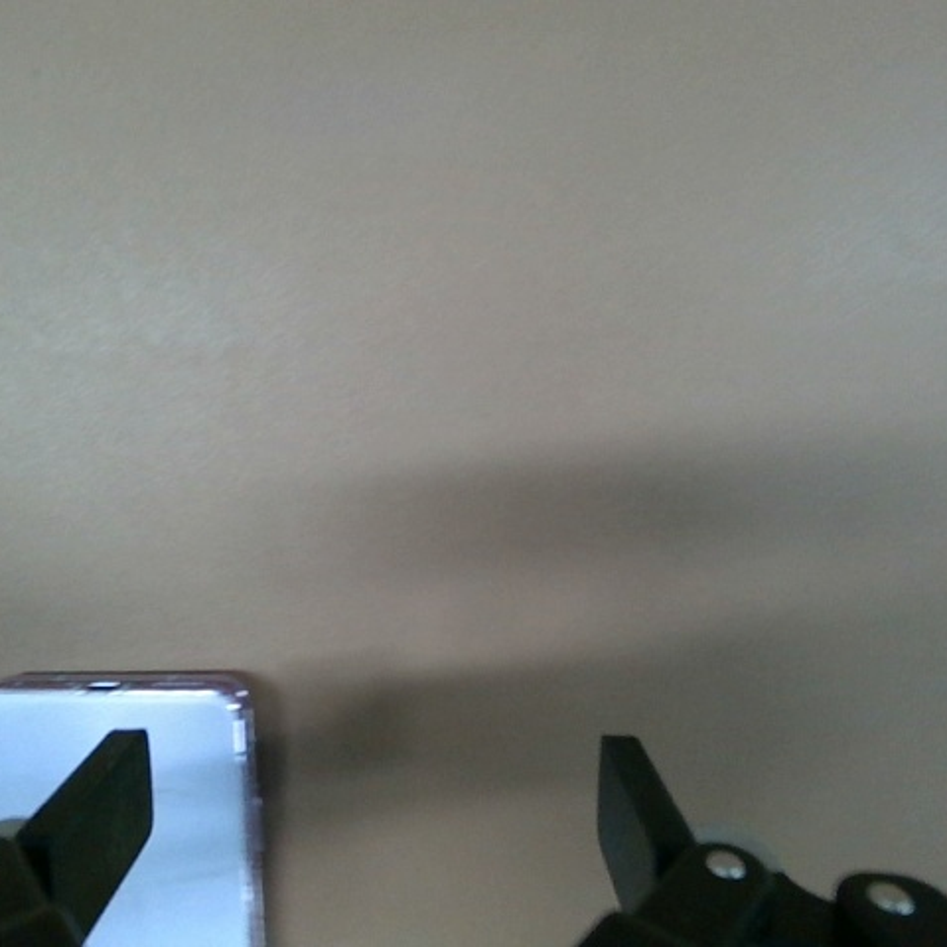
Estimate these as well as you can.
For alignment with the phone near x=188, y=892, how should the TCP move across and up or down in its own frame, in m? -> It's 0.056 m left and 0.059 m down in the gripper's frame.
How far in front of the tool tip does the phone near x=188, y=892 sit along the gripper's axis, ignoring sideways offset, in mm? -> 38 mm forward.
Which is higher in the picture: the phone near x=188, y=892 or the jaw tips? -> In the picture, the jaw tips appear higher than the phone near x=188, y=892.
